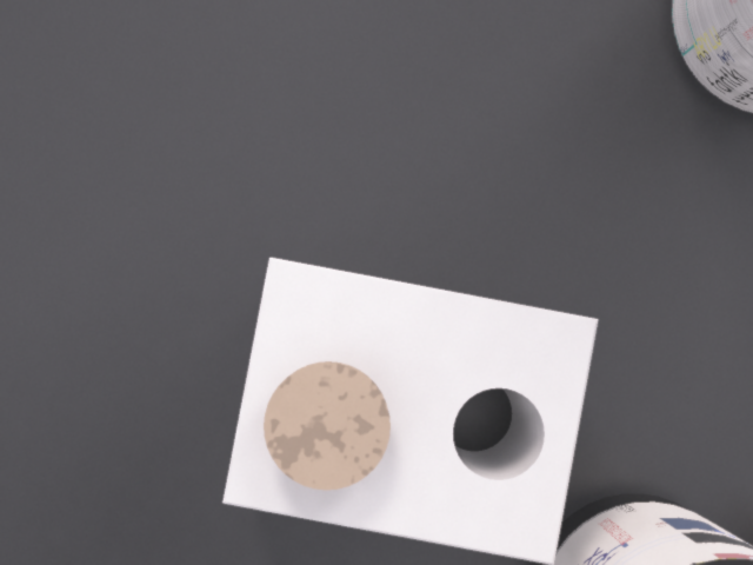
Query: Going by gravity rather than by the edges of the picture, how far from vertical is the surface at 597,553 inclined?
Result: about 0 degrees
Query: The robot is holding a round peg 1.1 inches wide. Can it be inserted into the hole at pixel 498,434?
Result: no
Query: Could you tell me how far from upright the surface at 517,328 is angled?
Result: about 90 degrees
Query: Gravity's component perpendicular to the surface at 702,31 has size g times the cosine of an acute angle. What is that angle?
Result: about 90 degrees
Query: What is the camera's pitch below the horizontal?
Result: about 88 degrees
